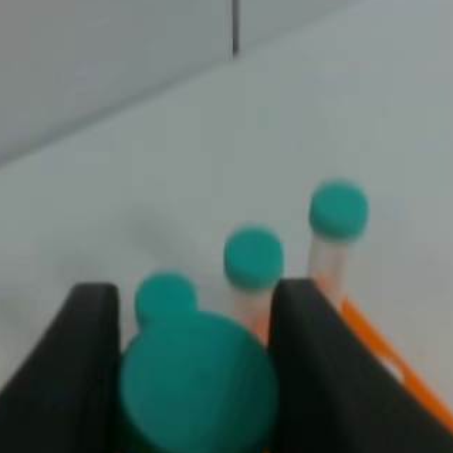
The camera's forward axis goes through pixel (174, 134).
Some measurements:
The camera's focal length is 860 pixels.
Estimate the offset from the camera to the test tube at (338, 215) in cm, expressed along x right, y up, z backward.

(5.7, -2.8, -30.1)

